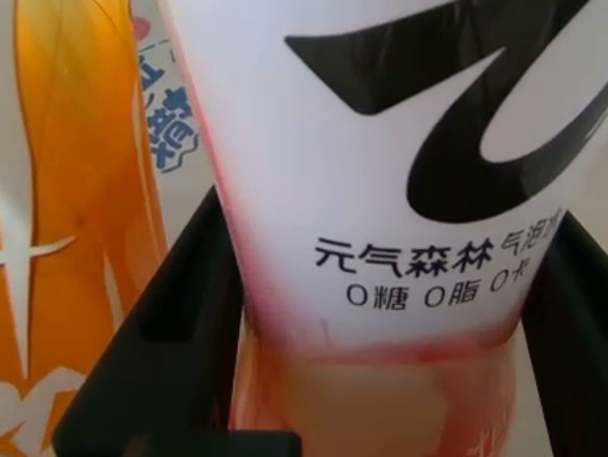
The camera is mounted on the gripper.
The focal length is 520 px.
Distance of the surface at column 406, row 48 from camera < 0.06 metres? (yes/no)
Yes
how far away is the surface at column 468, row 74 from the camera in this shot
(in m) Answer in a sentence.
In this image, the depth of the surface at column 468, row 74 is roughly 0.051 metres.
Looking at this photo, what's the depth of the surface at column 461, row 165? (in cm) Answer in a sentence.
In camera coordinates, the surface at column 461, row 165 has a depth of 5.9 centimetres.
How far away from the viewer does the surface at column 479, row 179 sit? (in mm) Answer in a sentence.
Looking through the camera, the surface at column 479, row 179 is about 61 millimetres away.
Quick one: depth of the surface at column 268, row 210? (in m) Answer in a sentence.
Looking through the camera, the surface at column 268, row 210 is about 0.070 metres away.
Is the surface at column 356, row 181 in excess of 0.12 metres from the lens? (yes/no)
No
